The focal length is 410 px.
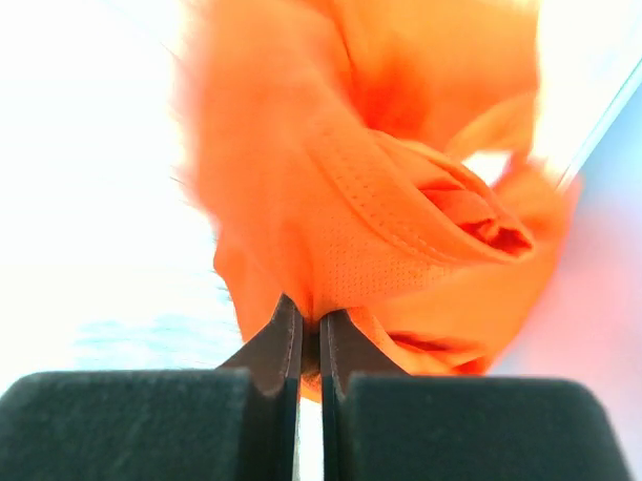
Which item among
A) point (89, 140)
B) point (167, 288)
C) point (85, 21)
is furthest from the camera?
point (167, 288)

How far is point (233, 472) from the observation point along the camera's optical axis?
3.1 centimetres

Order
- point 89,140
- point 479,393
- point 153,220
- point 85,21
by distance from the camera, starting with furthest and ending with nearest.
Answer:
point 153,220 → point 89,140 → point 85,21 → point 479,393

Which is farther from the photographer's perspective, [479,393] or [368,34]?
[368,34]

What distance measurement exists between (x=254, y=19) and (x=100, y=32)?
81mm

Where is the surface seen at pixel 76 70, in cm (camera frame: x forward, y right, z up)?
(21.7, -13.0, 9.0)

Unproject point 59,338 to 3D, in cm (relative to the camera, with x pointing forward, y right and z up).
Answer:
(27.5, -17.8, -6.7)

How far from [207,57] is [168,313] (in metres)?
0.171

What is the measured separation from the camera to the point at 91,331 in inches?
11.00

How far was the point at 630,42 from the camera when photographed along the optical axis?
11.79 inches

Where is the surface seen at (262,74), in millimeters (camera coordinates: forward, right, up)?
(218, -31, 88)

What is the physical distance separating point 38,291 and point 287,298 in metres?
0.216

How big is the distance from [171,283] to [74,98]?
126 mm

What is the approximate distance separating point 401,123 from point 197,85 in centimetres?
13.2

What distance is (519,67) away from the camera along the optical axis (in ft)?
0.937

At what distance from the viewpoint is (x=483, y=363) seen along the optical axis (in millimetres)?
360

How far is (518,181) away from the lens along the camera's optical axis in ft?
1.083

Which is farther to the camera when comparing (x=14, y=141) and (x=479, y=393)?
(x=14, y=141)

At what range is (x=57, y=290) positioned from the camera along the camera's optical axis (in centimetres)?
26.2

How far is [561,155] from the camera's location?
1.081 feet

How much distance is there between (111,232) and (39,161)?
5.5 cm

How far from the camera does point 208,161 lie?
24.0 centimetres

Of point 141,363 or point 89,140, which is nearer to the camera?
point 89,140
